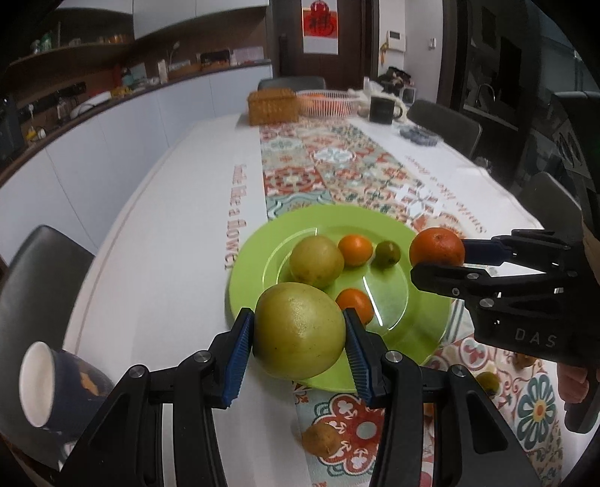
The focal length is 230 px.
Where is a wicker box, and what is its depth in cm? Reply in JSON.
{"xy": [273, 105], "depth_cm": 60.5}
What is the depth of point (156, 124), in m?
1.235
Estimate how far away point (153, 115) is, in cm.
119.0
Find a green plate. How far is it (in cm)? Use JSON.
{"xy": [259, 277], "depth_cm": 22.2}
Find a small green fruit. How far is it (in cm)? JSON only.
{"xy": [387, 253], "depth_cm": 22.4}
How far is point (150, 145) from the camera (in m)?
1.197
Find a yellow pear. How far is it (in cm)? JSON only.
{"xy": [316, 259], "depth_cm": 19.4}
